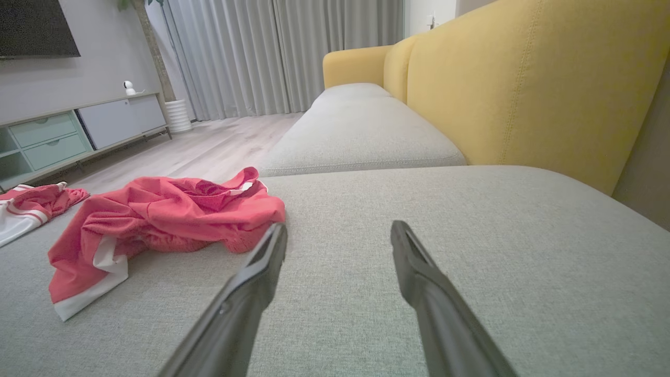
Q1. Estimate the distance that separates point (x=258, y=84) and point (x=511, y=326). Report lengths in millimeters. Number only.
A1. 4019

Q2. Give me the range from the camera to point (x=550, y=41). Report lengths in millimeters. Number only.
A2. 445

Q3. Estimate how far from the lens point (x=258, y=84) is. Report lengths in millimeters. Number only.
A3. 3554

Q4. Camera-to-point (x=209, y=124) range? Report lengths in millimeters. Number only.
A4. 3425

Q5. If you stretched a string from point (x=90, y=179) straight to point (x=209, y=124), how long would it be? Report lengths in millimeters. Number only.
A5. 1822

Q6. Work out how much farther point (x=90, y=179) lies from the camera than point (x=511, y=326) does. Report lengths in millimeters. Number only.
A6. 1668

